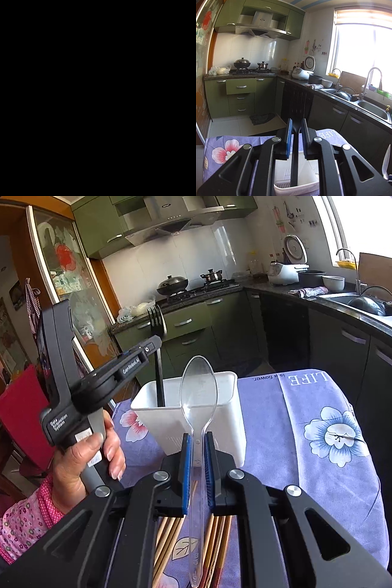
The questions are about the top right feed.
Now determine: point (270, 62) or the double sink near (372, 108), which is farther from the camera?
Point (270, 62) is farther.
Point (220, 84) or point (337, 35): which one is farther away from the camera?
Point (337, 35) is the farther one.
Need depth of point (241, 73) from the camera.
Roughly 1.34 metres from the viewpoint.
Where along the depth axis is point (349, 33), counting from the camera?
It's about 1.05 metres away.
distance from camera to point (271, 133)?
1.31 metres from the camera.
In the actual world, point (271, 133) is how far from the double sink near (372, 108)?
It's about 1.41 metres.
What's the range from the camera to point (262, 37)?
That's 1.61 metres.
